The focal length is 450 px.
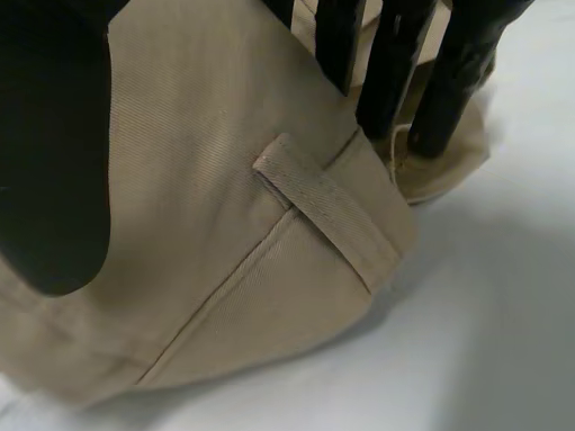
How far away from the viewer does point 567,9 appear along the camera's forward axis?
0.382 meters

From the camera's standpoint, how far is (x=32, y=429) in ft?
0.785

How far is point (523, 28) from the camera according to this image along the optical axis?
368 mm

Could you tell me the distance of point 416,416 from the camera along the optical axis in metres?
0.189
